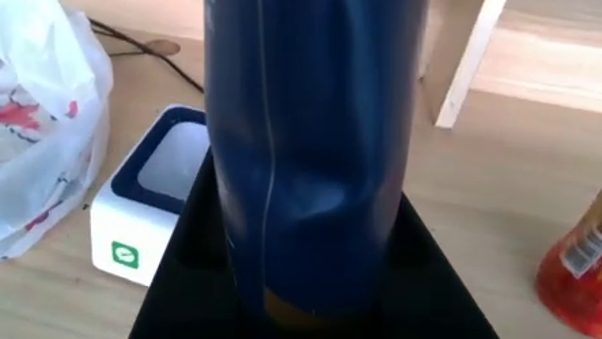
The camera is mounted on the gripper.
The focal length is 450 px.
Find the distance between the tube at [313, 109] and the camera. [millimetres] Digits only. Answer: 52
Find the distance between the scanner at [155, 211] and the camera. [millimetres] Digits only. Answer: 248
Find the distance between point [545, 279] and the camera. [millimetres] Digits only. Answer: 319
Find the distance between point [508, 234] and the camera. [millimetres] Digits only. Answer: 363
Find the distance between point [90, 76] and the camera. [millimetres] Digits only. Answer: 355
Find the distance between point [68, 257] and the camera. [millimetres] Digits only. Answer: 278
